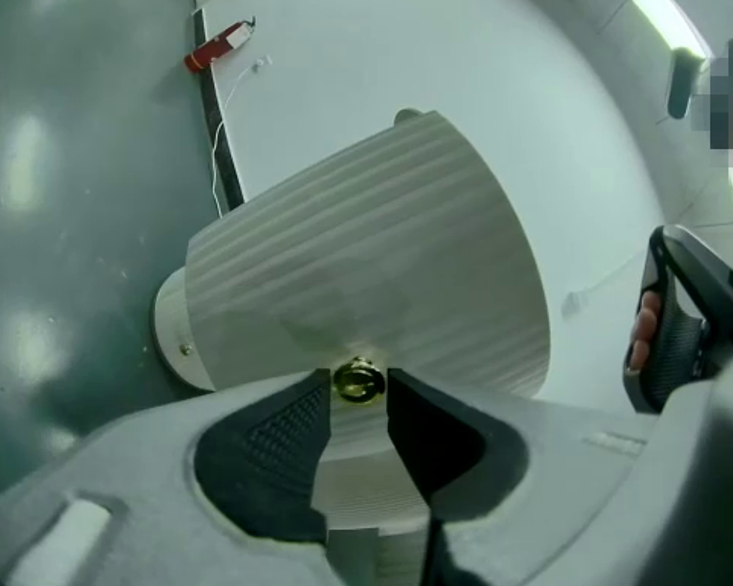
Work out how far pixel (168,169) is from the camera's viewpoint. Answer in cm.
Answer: 65.0 centimeters
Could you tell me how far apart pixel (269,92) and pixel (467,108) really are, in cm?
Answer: 94.4 centimeters
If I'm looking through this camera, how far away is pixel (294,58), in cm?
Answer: 77.8 centimeters
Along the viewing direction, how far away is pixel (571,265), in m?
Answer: 0.772 meters
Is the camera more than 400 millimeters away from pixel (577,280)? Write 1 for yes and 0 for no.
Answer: 1
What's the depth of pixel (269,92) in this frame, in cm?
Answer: 81.8 centimeters
